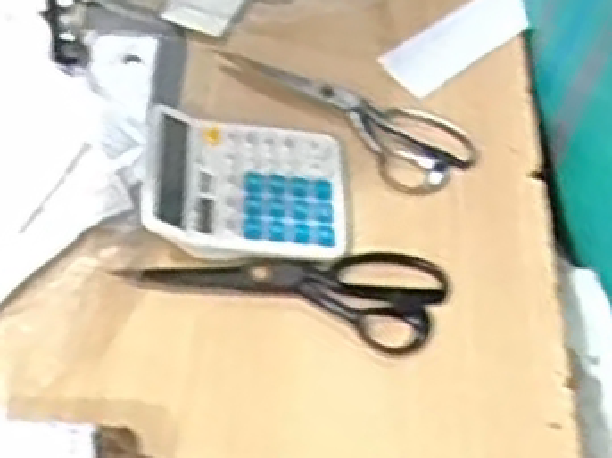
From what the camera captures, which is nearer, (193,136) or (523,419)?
(523,419)

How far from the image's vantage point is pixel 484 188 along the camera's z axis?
2.813 ft

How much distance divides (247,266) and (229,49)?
0.762 ft

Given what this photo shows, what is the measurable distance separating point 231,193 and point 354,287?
110mm

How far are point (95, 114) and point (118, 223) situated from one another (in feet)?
0.330

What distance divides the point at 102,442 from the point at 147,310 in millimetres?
130

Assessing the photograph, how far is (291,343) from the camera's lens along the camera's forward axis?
774 millimetres

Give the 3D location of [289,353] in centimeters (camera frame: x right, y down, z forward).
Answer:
(-1.1, 8.1, 76.9)

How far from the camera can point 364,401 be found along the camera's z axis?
0.755 metres

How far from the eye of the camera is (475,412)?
75.3cm

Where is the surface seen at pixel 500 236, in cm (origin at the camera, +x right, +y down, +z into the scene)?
(13.6, 0.4, 83.4)

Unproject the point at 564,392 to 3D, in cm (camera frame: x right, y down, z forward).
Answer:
(16.3, 10.3, 76.0)

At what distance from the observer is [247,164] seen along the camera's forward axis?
2.762 ft

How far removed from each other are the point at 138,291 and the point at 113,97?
0.585 feet

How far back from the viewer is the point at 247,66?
0.934 metres

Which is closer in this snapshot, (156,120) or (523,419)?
(523,419)

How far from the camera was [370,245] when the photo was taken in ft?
2.708

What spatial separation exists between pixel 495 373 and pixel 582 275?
0.168 meters

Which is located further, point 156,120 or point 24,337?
point 156,120

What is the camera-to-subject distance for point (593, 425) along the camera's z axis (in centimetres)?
87.8

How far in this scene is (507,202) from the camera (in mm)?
850
